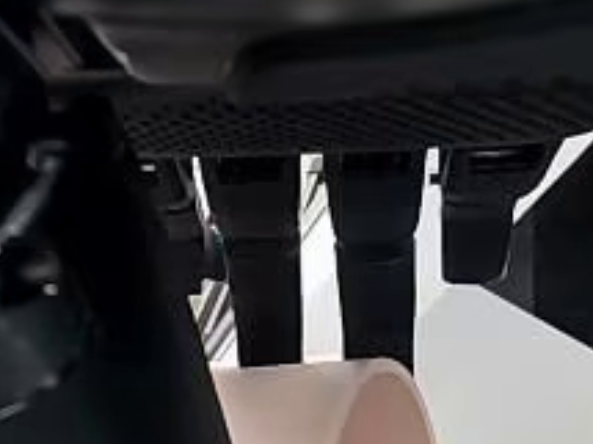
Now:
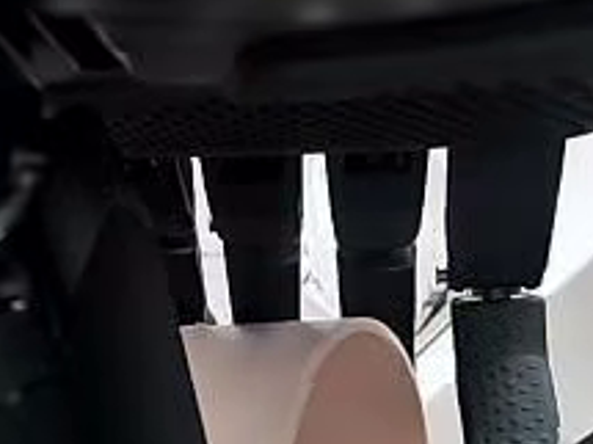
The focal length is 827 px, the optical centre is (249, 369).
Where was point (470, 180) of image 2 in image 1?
on the gripper
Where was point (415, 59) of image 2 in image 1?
on the gripper
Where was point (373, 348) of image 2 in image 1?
moved
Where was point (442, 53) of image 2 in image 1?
on the gripper
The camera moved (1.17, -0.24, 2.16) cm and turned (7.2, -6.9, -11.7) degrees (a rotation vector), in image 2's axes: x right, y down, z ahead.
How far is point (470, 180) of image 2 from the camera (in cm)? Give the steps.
Same point in image 1: it moves with the camera, so can't triangulate
Depth ≈ 12.8 cm
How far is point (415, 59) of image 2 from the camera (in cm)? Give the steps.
Same point in image 1: it moves with the camera, so can't triangulate
Depth ≈ 6.5 cm
